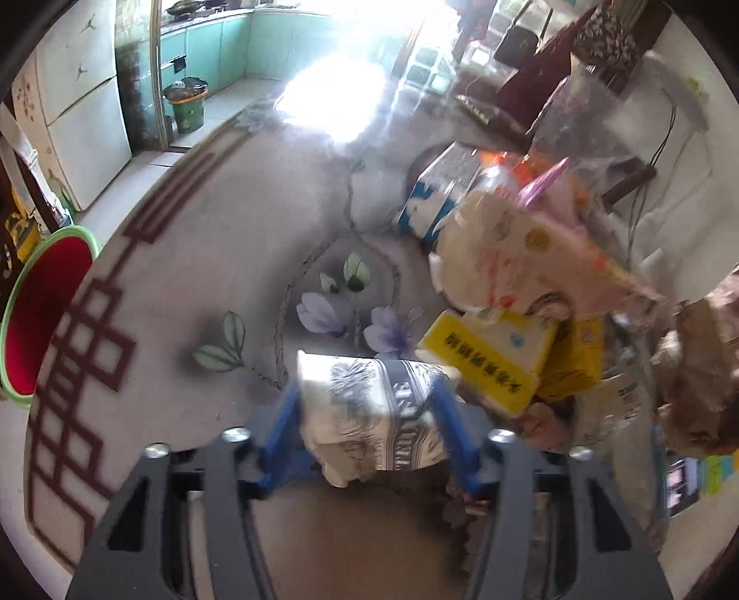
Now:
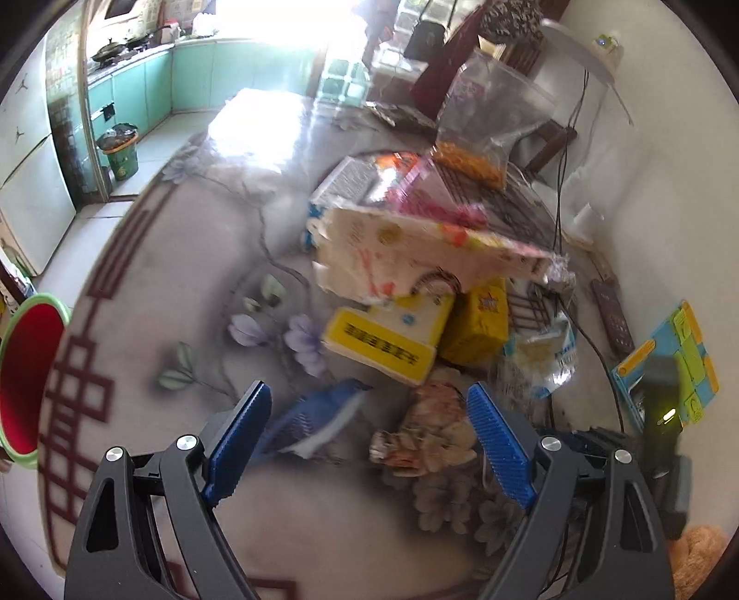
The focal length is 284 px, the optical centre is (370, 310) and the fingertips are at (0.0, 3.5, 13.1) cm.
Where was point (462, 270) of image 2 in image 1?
[583, 297]
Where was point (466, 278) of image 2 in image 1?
[584, 306]
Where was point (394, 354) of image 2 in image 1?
[496, 377]
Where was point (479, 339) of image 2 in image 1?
[575, 376]
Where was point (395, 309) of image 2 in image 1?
[501, 326]
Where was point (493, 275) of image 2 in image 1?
[608, 309]
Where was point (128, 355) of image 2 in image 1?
[160, 315]
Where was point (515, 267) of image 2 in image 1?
[629, 303]
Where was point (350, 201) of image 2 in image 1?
[460, 189]
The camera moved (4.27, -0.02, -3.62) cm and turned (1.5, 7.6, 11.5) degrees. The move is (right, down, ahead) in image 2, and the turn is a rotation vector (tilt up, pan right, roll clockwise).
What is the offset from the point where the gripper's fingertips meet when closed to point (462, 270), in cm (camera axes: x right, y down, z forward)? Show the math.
Match in image 1: (583, 297)
Lens distortion: too large to triangulate
Estimated depth ≈ 19.5 cm
Right of the camera ≈ 6.6 cm
Down from the camera ≈ -2.9 cm
From the fingertips = (right, down, depth) - fingertips = (6.6, -2.9, 19.5) - (0.0, 3.5, 13.1) = (6.6, -6.4, 6.4) cm
Between the fingers? no
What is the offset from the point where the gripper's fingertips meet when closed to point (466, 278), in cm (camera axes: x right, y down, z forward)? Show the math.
Match in image 1: (584, 306)
Lens distortion: too large to triangulate
Estimated depth ≈ 20.3 cm
Right of the camera ≈ 7.2 cm
Down from the camera ≈ -2.4 cm
From the fingertips = (right, down, depth) - fingertips = (7.2, -2.4, 20.3) - (0.0, 3.5, 13.1) = (7.2, -5.9, 7.2) cm
Between the fingers? no
